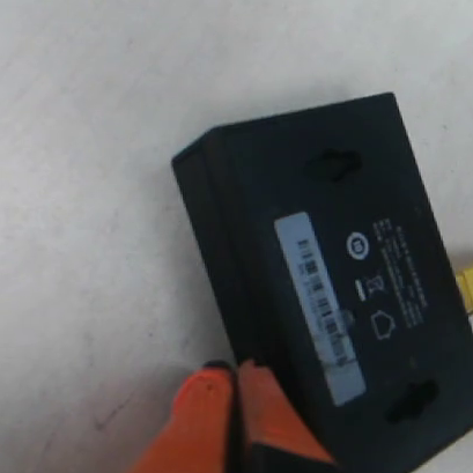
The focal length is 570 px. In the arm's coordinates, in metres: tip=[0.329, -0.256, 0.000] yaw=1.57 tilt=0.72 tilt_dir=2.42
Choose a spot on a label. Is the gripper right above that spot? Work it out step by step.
Label: at (334, 349)
Spot straight below the gripper: (220, 400)
Offset right in the picture: about 0.010 m
Offset up in the picture: about 0.011 m
Picture right, in the arm's axes = (cos(yaw), sin(yaw)) = (cos(1.57), sin(1.57)) = (0.001, 1.000)
Picture up, in the arm's axes = (-sin(yaw), cos(yaw)) = (-1.000, 0.001)
Move = offset right * picture right + offset up * picture up = 0.010 * (0.001, 1.000) + 0.011 * (-1.000, 0.001) = (-0.011, 0.010) m
New position = tip + move = (0.329, -0.256) + (-0.011, 0.010) = (0.318, -0.246) m
Distance to move = sqrt((-0.011)^2 + 0.010^2) = 0.015 m
Lined up (within 0.02 m)? 0.015 < 0.02, so yes
